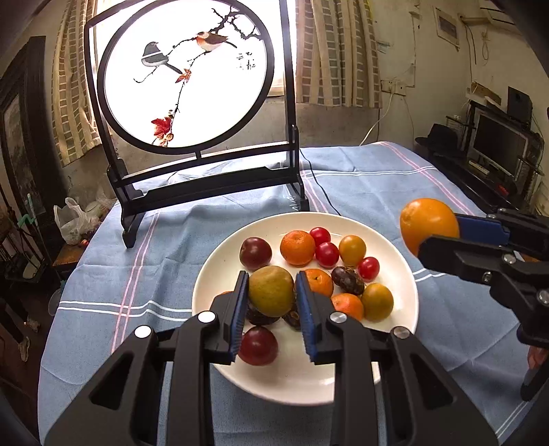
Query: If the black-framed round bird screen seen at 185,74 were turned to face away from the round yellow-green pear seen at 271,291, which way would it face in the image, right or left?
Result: Left.
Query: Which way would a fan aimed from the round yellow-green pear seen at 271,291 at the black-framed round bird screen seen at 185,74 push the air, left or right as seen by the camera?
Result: Left.
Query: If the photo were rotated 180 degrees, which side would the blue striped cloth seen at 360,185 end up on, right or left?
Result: Left.
